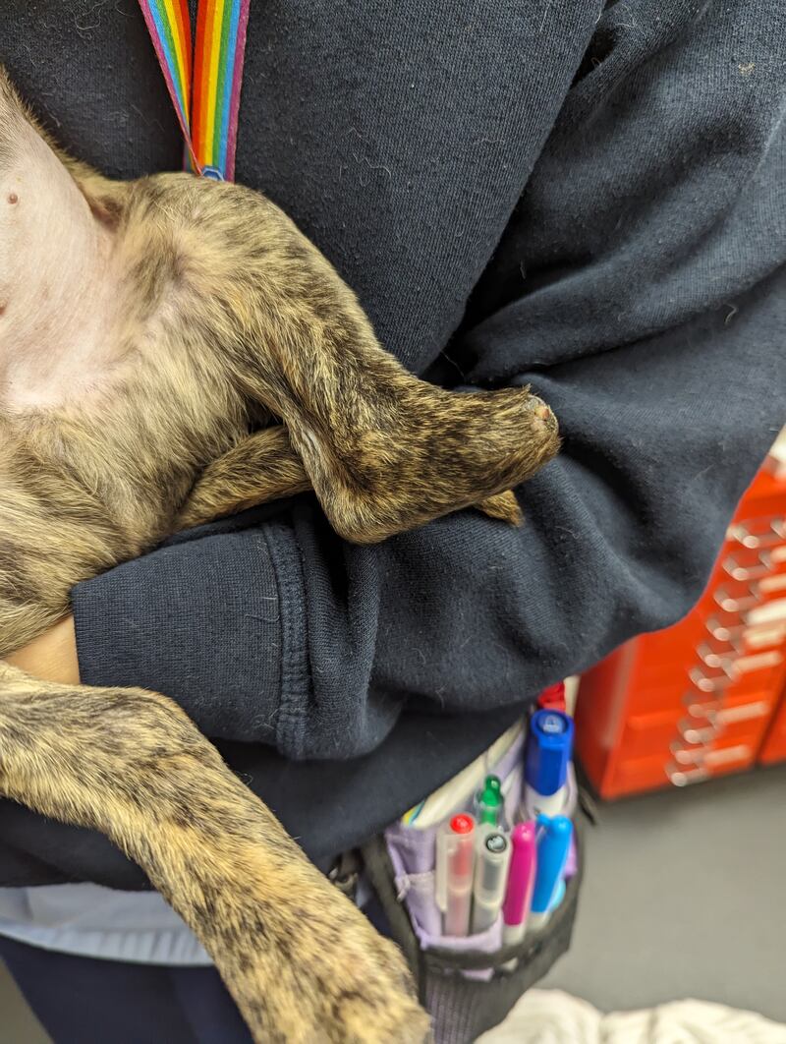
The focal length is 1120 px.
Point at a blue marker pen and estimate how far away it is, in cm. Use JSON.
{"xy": [549, 868], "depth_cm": 41.6}
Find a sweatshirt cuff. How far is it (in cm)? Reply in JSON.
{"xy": [205, 633], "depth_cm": 32.4}
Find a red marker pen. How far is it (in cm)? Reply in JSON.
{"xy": [455, 874], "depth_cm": 40.1}
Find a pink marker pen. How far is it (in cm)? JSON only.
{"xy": [519, 885], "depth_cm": 41.1}
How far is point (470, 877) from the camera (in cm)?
40.3
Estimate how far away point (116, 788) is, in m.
0.32
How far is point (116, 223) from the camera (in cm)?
37.7
